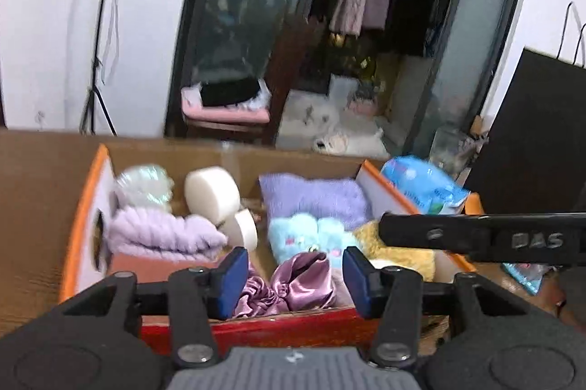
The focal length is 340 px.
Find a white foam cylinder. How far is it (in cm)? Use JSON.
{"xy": [210, 188], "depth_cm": 33.2}
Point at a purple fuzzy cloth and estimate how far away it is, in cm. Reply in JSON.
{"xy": [288, 194], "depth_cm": 38.0}
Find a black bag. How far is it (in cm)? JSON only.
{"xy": [558, 125], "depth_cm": 43.9}
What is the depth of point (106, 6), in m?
1.282
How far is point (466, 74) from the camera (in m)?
2.267
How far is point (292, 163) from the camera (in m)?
0.413
